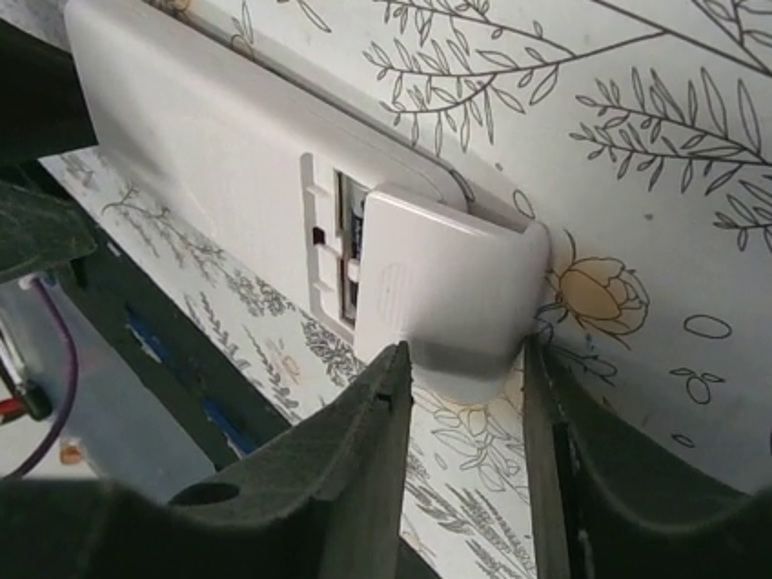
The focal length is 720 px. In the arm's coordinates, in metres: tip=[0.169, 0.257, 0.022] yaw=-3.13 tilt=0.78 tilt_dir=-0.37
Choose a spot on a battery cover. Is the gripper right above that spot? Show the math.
Battery cover: pixel (446, 286)
Going straight down, the gripper lands at: (467, 358)
Offset right in the picture ≈ -0.003 m
Offset up in the picture ≈ 0.018 m
Picture right, in the arm's axes = (cos(yaw), sin(yaw)) = (cos(-3.13), sin(-3.13)) = (-1.000, -0.012)
Picture up, in the arm's axes = (-sin(yaw), cos(yaw)) = (0.012, -1.000)
Move = offset right × picture right + offset up × picture up = -0.003 × (-1.000, -0.012) + 0.018 × (0.012, -1.000) = (0.003, -0.018) m
Target = tip + move = (0.169, 0.257) + (0.003, -0.018) = (0.172, 0.239) m
Distance to move = √(0.003² + (-0.018)²) = 0.018 m
Lined up (within 0.02 m)? 0.018 < 0.02, so yes
